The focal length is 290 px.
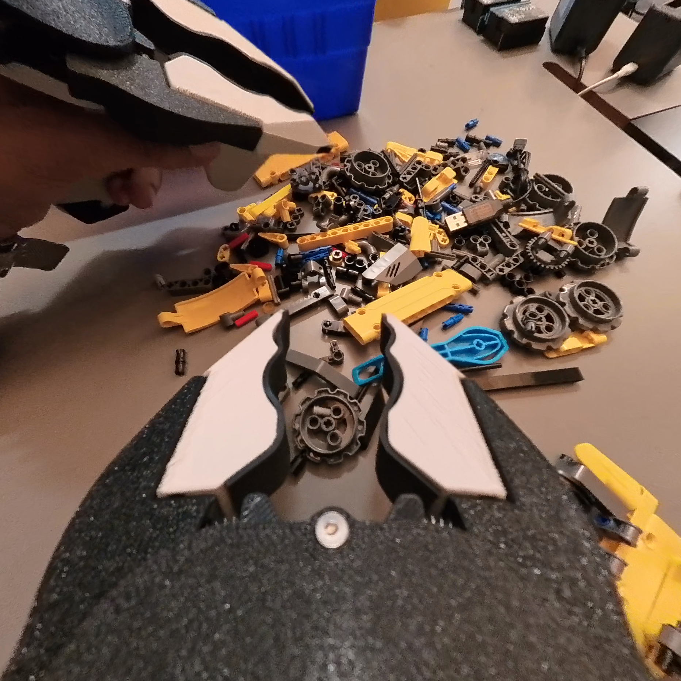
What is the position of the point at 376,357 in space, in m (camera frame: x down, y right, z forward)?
(0.010, 0.021, 0.174)

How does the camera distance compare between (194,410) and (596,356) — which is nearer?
(194,410)

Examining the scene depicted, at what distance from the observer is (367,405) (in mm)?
173

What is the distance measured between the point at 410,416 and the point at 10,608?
0.678ft

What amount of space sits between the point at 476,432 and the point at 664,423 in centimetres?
18.5

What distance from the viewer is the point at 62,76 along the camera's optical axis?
10.4cm

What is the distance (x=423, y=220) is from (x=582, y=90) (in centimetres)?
29.0

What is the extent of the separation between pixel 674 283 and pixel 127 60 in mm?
343

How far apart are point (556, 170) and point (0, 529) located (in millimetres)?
453

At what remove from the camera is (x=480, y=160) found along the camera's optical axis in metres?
0.263

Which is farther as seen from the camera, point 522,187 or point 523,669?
point 522,187

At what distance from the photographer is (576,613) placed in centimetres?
4.6

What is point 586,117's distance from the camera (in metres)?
0.296

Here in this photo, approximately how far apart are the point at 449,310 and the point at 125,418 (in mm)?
213

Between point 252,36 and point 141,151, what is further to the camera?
point 252,36

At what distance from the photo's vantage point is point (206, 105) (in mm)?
126

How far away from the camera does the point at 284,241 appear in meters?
0.216

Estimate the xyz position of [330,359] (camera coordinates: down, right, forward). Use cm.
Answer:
(1.2, -0.6, 18.1)

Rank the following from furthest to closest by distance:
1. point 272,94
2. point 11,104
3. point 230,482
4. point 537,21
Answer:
point 537,21 → point 272,94 → point 11,104 → point 230,482

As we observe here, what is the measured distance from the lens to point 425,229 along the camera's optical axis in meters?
0.214

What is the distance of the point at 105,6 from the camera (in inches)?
4.23

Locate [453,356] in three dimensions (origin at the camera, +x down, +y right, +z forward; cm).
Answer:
(1.0, 6.7, 17.4)

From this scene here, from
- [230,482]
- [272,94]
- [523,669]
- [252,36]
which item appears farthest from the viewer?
[252,36]
